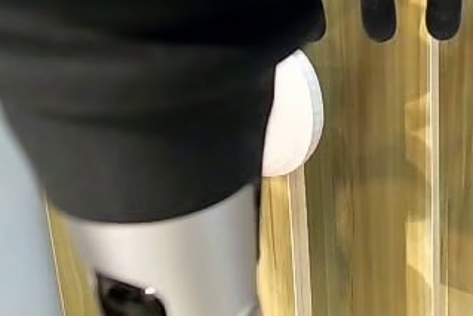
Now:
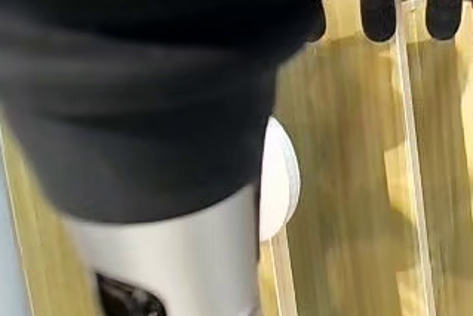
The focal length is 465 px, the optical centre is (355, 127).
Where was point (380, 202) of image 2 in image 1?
[395, 151]
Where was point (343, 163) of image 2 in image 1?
[361, 111]
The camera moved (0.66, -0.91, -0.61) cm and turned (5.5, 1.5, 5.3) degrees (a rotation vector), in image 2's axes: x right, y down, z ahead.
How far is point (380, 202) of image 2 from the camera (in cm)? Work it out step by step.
In image 1: (395, 151)
Lens distortion: small
Corrected for the turn = (395, 151) rotated by (-5.5, -1.5, -5.3) degrees = (387, 193)
Shift in y = 193 − 202 = -9 px, too small to triangulate
Depth ≈ 46.3 cm
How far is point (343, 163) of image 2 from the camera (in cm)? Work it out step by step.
In image 1: (361, 111)
Lens distortion: small
Corrected for the turn = (361, 111) rotated by (-5.5, -1.5, -5.3) degrees = (349, 156)
Shift in y = 156 − 163 = -7 px, too small to triangulate
Depth ≈ 48.0 cm
